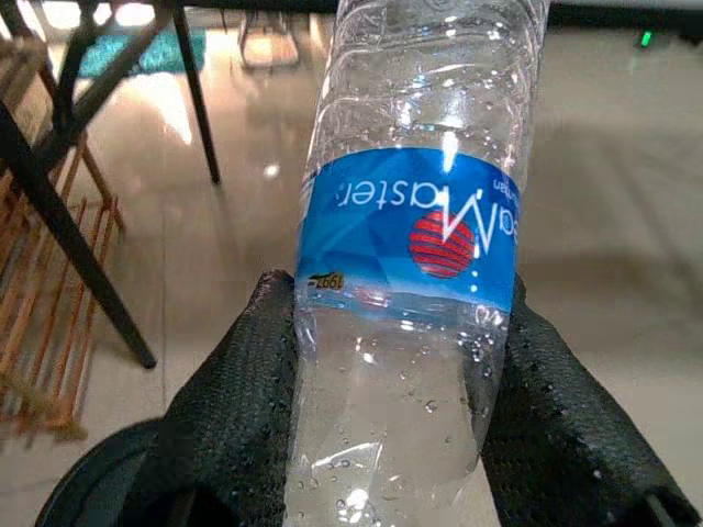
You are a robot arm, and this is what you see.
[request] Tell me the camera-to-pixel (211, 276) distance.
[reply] 927 mm or so.
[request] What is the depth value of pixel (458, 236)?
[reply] It's 69 mm away.
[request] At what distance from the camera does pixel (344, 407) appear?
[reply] 74 mm.
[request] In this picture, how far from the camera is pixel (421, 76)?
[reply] The depth is 81 mm.
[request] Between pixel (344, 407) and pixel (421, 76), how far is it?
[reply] Roughly 60 mm.
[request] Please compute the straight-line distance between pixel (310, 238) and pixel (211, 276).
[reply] Best guess: 898 mm.
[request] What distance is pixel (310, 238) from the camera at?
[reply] The depth is 76 mm.
